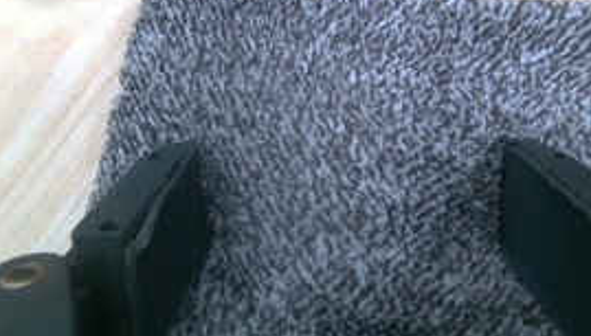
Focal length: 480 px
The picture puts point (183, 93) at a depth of 9.4 cm.
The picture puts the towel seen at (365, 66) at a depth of 9.4 cm.
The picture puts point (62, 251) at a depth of 11.6 cm.
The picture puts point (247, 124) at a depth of 9.2 cm.
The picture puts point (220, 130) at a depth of 9.2 cm.
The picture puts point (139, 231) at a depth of 6.6 cm.
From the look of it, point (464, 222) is 8.8 cm from the camera.
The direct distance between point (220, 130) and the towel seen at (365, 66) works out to 3.1 cm.
